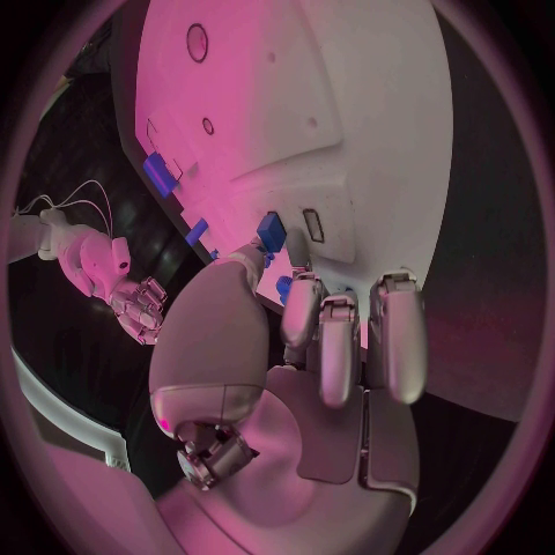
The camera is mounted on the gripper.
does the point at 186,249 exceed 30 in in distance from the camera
yes

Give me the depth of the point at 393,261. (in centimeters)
8.9 cm

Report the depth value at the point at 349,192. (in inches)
3.1 in

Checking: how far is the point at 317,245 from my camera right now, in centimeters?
11.8 cm

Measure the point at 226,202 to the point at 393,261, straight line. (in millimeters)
173 mm

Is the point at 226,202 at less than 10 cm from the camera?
no

